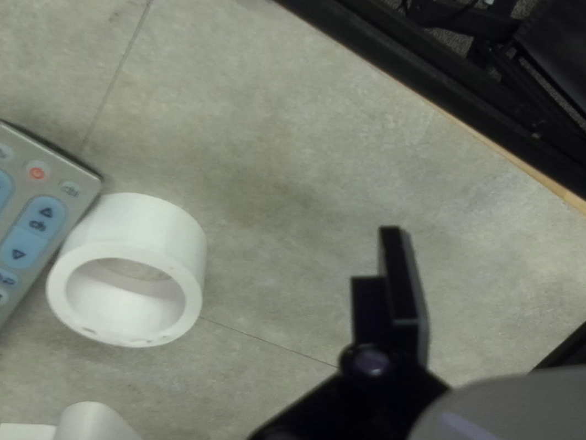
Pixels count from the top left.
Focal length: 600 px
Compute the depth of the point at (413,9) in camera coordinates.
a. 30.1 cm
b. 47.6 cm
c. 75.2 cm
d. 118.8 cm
d
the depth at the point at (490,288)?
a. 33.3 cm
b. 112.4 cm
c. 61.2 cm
a
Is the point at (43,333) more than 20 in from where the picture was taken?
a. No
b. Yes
a
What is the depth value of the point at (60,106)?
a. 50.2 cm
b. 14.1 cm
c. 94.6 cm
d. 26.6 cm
d
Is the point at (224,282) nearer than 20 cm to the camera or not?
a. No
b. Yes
a
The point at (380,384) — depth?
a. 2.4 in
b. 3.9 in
b
